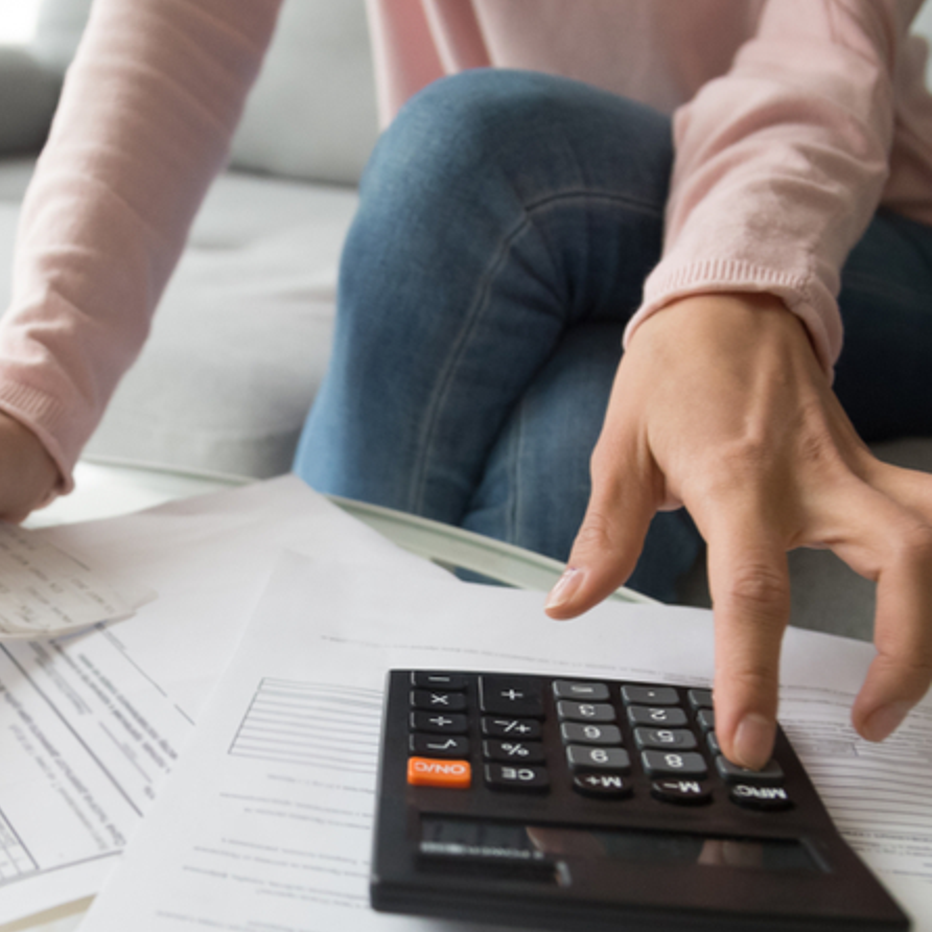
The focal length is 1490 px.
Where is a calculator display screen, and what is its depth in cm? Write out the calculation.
Pixel: (609, 845)
Edge pixels: (425, 836), (822, 866)
Apparent size = sqrt((822 - 425)^2 + (866 - 836)^2) = 398 px
Physical size: about 9.0 cm
Depth = focal length * physical size / apparent size = 1490 * 9.0 / 398 = 33.7 cm
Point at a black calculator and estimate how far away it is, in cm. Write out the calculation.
Pixel: (604, 818)
Edge pixels: (383, 763), (901, 910)
Apparent size = sqrt((901 - 383)^2 + (910 - 763)^2) = 538 px
Physical size: about 12.5 cm
Depth = focal length * physical size / apparent size = 1490 * 12.5 / 538 = 34.6 cm
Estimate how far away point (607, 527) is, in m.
0.417
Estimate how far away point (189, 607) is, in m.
0.472
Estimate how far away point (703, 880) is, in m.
0.326
